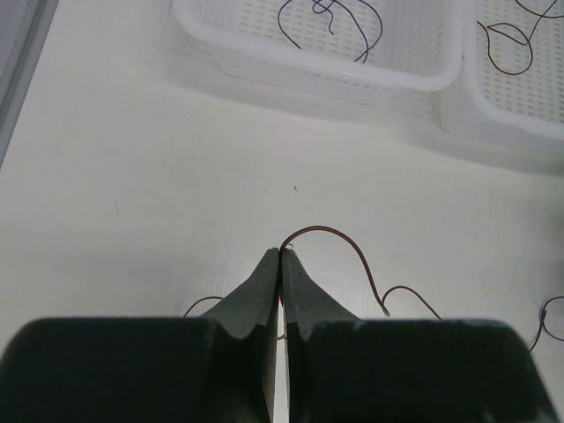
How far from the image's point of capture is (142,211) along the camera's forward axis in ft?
1.17

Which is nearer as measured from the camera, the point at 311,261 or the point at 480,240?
the point at 311,261

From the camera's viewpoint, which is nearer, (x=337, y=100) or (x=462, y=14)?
(x=462, y=14)

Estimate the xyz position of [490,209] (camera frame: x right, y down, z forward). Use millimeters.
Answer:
(265, -14, 404)

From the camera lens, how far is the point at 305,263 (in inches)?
14.33

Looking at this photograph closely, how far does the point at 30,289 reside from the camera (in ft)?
1.07

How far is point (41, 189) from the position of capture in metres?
0.35

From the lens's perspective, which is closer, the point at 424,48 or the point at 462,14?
the point at 462,14

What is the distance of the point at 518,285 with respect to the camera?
15.26 inches

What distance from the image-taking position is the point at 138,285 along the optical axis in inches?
13.37

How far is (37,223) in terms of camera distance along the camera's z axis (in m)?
0.34

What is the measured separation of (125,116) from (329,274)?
278mm

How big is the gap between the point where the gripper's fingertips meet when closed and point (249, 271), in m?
0.21

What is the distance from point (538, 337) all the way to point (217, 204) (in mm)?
392

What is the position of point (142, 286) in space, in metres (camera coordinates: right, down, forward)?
(-0.127, 0.065, 0.340)

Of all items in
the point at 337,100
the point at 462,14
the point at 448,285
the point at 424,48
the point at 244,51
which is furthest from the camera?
the point at 337,100

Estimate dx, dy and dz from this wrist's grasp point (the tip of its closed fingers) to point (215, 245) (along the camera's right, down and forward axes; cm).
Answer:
(-5.6, 0.8, 20.7)

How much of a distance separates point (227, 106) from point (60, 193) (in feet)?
0.65

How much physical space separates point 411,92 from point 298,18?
168 millimetres

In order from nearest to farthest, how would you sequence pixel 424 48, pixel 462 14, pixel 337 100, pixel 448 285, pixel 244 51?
pixel 244 51 → pixel 462 14 → pixel 424 48 → pixel 448 285 → pixel 337 100

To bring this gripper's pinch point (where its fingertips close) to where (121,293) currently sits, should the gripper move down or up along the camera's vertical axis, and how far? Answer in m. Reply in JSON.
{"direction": "down", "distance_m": 0.053}

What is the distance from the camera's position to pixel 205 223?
1.181ft

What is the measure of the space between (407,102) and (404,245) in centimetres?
17.9

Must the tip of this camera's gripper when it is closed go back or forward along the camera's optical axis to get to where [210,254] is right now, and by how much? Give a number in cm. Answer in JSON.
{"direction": "forward", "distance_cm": 20.5}

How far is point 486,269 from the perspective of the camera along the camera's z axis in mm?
387

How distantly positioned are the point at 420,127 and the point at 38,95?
1.425 ft

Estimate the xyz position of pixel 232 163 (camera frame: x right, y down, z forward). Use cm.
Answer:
(-4.3, -6.3, 37.7)
